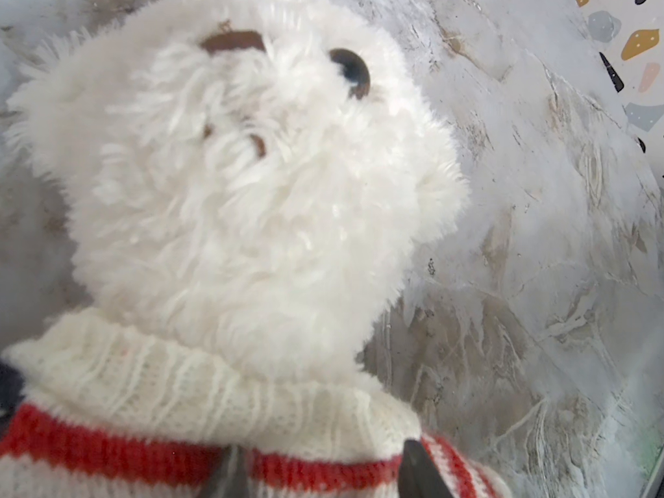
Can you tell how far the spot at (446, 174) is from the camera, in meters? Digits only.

0.149

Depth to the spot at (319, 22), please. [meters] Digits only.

0.127

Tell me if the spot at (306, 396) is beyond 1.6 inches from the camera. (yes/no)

yes

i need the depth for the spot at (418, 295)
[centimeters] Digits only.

24.0

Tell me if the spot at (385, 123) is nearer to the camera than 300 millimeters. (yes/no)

yes

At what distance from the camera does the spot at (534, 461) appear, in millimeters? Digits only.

264

